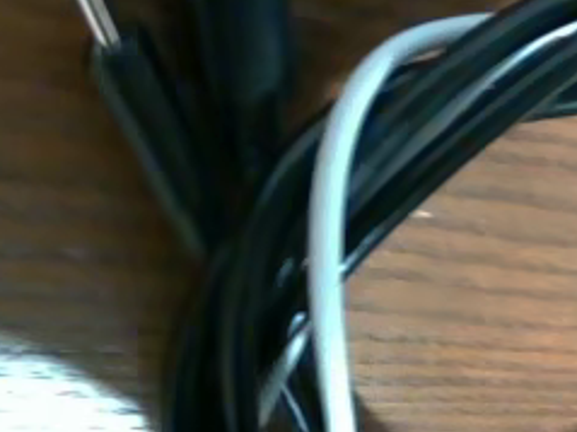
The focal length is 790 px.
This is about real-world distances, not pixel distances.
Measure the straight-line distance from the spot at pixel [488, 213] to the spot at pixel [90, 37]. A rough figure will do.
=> Around 6 cm, point to point.
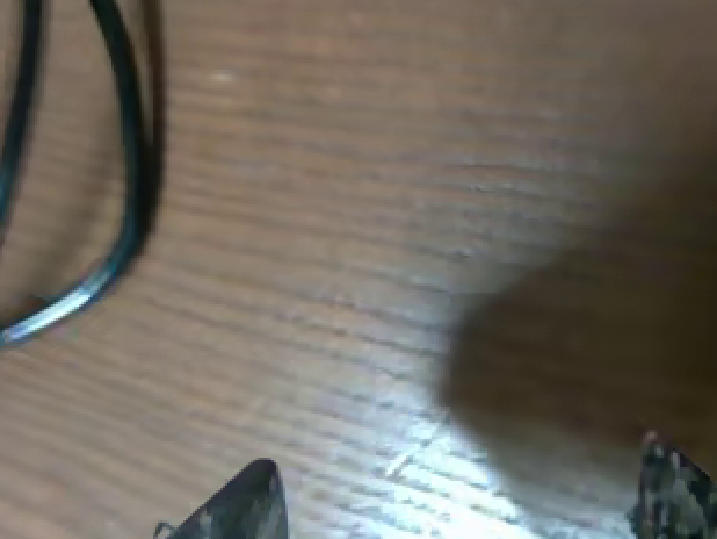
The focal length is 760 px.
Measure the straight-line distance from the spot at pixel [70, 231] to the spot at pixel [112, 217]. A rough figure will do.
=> Around 1 cm, point to point.
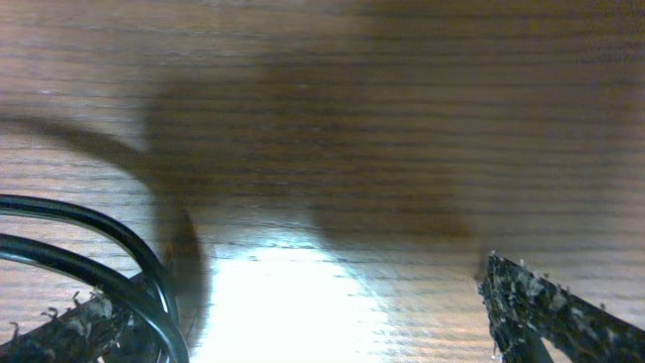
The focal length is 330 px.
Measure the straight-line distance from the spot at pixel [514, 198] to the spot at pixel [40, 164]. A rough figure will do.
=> Around 14 cm, point to point.
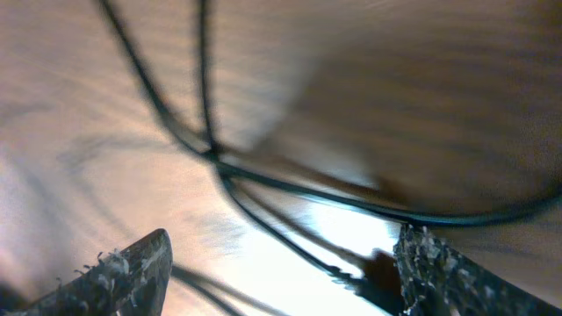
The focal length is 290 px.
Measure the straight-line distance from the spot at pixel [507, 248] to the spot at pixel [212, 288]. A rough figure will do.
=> Around 12 cm, point to point.
